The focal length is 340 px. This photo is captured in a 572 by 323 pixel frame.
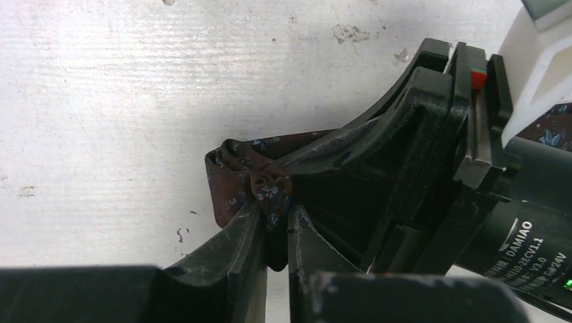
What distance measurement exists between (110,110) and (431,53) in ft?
0.52

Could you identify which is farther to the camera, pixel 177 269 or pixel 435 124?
pixel 435 124

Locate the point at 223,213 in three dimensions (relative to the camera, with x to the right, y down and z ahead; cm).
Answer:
(-2.7, 2.3, 15.0)

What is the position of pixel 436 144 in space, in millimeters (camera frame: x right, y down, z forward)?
(44, -5, 100)

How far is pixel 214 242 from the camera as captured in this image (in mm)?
95

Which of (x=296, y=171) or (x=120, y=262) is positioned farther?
(x=120, y=262)

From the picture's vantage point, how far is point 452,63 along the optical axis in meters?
0.12

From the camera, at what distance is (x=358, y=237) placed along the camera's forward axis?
144 mm

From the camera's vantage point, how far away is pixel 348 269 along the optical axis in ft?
0.25

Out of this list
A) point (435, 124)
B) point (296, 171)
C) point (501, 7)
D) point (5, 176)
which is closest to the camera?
point (435, 124)

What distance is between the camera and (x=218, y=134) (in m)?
0.20

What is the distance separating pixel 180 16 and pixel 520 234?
0.18m

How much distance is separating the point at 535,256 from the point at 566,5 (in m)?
0.08

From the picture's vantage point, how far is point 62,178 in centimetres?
18.4

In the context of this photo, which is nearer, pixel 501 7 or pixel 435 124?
pixel 435 124

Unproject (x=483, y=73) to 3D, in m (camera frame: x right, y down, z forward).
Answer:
(0.064, -0.029, 0.110)

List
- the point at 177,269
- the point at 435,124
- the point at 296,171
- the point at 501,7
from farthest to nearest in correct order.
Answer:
the point at 501,7, the point at 296,171, the point at 435,124, the point at 177,269

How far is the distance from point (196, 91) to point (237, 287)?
148 mm

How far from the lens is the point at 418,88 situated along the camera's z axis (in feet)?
0.32

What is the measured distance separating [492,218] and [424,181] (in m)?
0.03

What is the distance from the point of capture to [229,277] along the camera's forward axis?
0.224 ft

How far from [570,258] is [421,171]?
58 mm

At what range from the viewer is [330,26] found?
0.644 ft
